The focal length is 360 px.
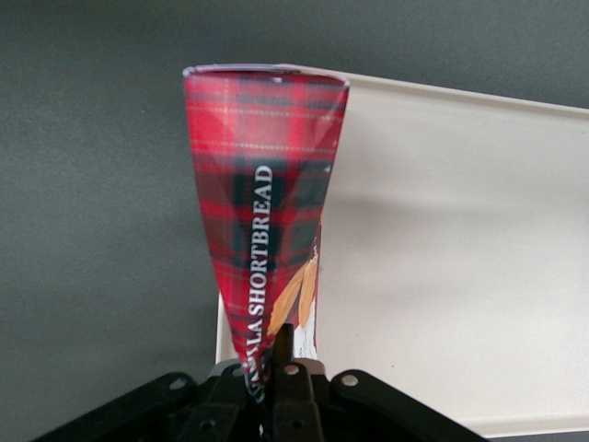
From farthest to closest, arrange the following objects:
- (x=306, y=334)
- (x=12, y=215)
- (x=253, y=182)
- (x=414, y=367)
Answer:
(x=414, y=367), (x=12, y=215), (x=306, y=334), (x=253, y=182)

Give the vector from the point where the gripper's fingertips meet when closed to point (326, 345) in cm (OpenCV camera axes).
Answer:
(3.3, 3.5, 9.8)

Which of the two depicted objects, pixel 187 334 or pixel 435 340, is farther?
pixel 435 340

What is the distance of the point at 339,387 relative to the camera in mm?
106

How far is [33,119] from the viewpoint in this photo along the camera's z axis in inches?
8.11

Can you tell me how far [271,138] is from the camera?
8.1 centimetres

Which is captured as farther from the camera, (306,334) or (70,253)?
(70,253)

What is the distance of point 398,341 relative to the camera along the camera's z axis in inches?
10.74

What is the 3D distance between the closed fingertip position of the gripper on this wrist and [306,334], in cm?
2.0

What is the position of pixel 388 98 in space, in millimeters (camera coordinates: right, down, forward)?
(62, -87, 242)

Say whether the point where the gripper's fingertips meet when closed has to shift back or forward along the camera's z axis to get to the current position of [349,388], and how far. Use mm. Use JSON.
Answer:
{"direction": "back", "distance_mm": 59}

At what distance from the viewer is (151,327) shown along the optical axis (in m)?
0.24

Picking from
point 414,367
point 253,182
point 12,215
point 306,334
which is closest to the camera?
point 253,182

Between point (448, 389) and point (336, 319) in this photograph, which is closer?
point (336, 319)

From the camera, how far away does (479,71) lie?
9.91 inches

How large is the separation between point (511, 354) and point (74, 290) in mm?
334

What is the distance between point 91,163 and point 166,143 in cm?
4.6

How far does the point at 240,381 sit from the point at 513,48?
28.5cm

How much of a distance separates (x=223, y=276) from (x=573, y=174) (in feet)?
1.00

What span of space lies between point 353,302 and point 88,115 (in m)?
0.21

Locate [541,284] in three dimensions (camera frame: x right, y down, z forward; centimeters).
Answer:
(20.0, 4.8, 29.0)

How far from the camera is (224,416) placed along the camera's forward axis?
8.7cm

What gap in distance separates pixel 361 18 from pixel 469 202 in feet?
0.49

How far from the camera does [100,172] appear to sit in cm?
21.8

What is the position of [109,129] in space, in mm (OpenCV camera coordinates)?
(-114, -58, 214)

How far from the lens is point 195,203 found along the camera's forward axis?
9.12 inches

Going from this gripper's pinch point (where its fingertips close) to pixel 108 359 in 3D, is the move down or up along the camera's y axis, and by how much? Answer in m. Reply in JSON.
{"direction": "down", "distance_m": 0.037}
